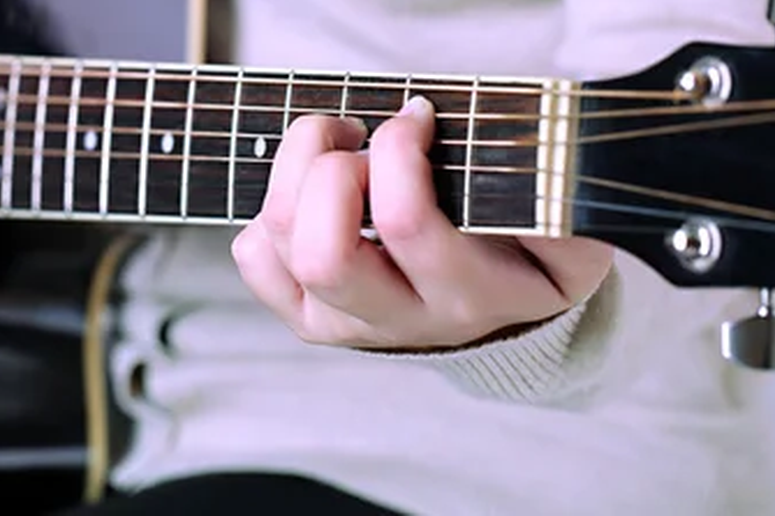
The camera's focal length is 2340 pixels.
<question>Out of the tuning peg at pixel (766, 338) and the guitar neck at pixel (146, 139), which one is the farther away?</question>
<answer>guitar neck</answer>
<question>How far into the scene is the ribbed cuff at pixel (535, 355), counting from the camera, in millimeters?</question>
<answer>704</answer>
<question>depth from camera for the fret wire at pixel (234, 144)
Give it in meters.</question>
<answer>0.718</answer>
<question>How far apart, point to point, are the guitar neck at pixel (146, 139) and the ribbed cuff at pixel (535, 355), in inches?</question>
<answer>5.5</answer>
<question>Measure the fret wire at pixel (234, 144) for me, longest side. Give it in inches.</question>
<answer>1.8</answer>
